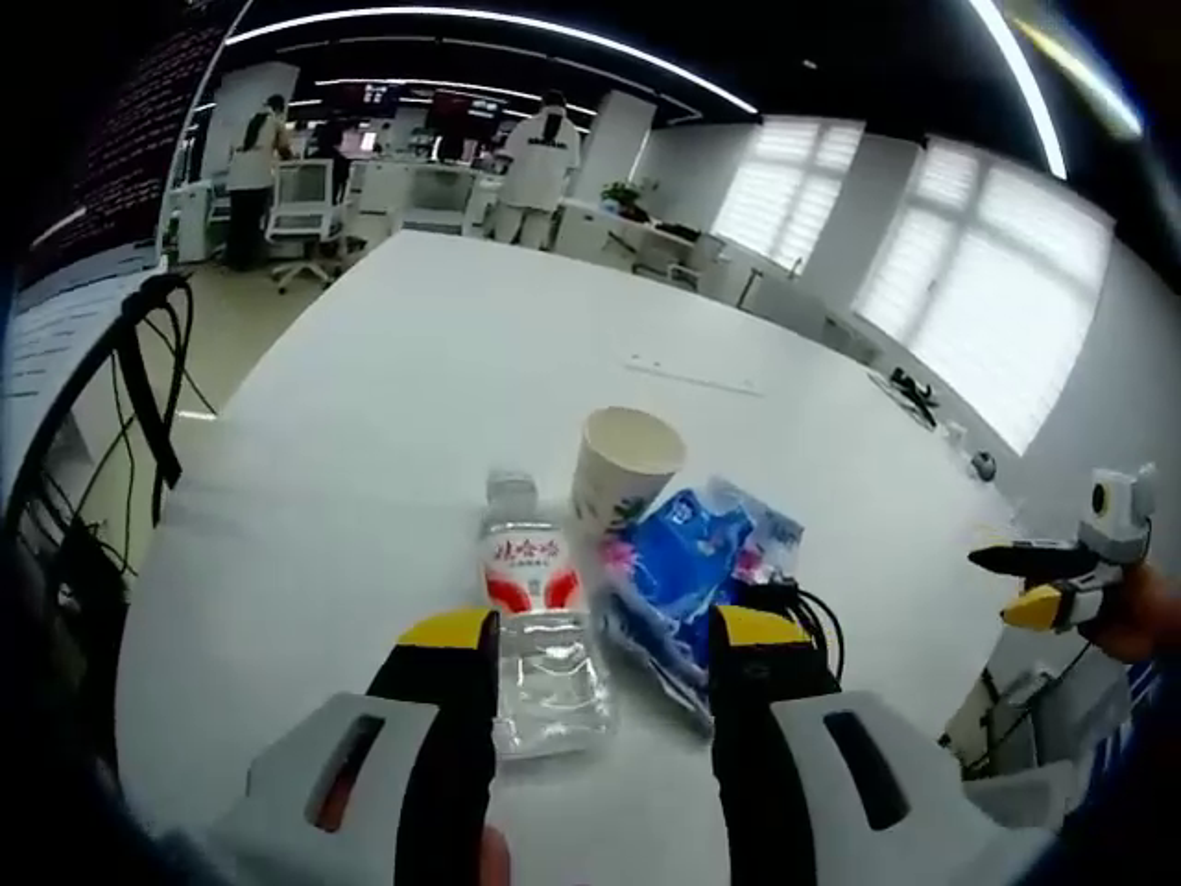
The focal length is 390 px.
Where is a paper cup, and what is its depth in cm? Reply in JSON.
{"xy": [630, 453], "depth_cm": 24.4}
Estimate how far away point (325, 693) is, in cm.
13.0
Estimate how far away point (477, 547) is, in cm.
24.2
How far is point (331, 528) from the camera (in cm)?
20.6
